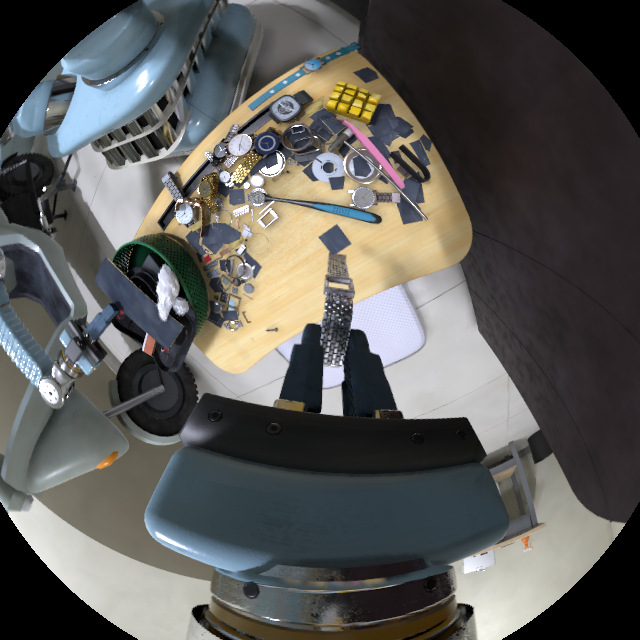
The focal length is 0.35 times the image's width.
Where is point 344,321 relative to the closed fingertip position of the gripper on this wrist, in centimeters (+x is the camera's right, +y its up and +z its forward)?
(0.7, 1.6, -1.0)

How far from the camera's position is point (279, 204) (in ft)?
0.954

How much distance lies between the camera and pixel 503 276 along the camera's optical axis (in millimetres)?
309

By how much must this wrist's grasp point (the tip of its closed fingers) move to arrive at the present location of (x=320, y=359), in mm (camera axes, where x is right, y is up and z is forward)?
(-8, -3, -43)

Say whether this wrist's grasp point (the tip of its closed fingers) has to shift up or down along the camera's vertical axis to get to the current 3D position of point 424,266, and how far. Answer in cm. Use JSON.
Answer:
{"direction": "up", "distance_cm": 10.2}

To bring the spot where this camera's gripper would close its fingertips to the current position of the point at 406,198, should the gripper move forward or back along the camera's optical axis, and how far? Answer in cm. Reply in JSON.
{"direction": "forward", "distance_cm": 10.6}

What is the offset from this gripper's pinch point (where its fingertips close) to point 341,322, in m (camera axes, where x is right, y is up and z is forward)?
(0.005, 0.015, -0.009)

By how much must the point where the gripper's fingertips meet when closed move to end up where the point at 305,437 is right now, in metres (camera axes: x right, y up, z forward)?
(-0.013, -0.016, -0.098)

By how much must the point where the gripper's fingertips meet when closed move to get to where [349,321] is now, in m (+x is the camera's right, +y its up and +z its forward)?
(0.010, 0.016, -0.010)

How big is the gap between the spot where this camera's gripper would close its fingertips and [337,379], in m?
0.668

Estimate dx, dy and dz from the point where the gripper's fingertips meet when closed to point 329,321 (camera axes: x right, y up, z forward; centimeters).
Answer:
(-0.3, 1.6, -0.9)

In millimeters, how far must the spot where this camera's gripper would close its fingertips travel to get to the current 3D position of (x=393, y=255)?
225

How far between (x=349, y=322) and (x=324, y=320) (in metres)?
0.016

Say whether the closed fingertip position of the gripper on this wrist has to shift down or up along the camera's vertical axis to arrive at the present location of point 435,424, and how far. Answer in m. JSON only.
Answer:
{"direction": "down", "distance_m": 0.019}

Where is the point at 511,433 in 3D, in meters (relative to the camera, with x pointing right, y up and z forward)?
(1.511, -0.895, 1.117)

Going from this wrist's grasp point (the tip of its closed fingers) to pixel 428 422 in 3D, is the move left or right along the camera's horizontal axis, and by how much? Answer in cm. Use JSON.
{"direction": "right", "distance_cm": 2.8}

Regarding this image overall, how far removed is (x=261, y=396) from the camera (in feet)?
3.218

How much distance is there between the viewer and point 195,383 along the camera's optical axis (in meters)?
1.006
